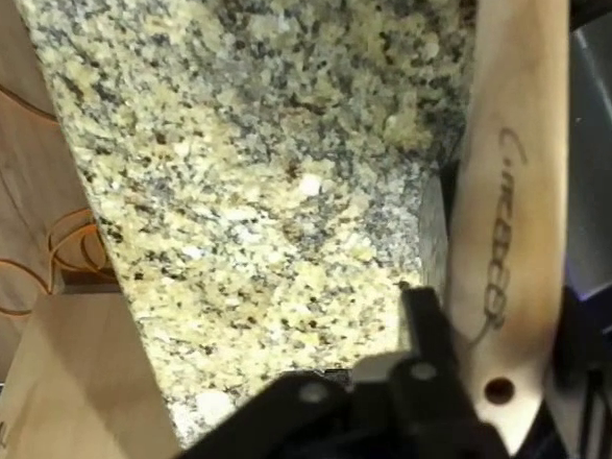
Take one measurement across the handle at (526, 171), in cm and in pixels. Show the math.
True size ≈ 2.0 cm
Endpoints: (462, 167), (566, 175)
Size in pixels = √((566 - 462)² + (175 - 167)²) = 104 px
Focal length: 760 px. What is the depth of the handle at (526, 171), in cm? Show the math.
Distance = focal length · true size / size in pixels = 760 · 2.0 / 104 = 14.6 cm
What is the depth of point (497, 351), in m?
0.149
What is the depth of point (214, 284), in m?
0.512
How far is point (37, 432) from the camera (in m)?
1.444
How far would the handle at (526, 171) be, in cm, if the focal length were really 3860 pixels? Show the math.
Distance = focal length · true size / size in pixels = 3860 · 2.0 / 104 = 74.2 cm
